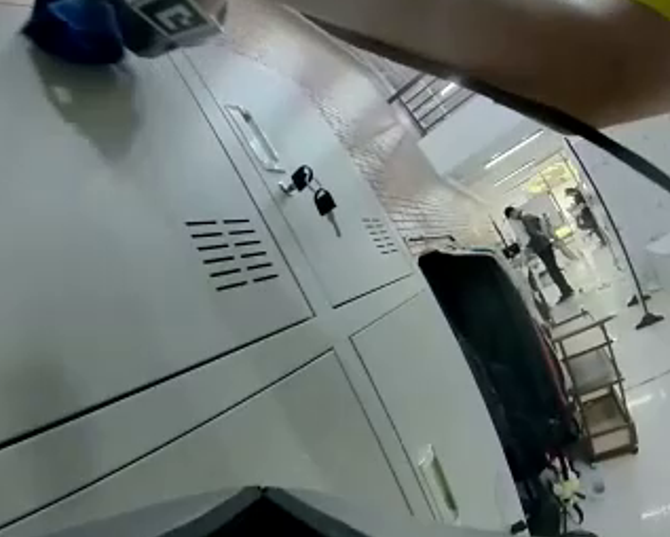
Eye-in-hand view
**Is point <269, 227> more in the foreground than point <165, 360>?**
No.

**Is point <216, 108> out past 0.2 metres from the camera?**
Yes.

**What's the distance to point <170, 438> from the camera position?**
0.133 metres.

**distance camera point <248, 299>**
0.227 metres.

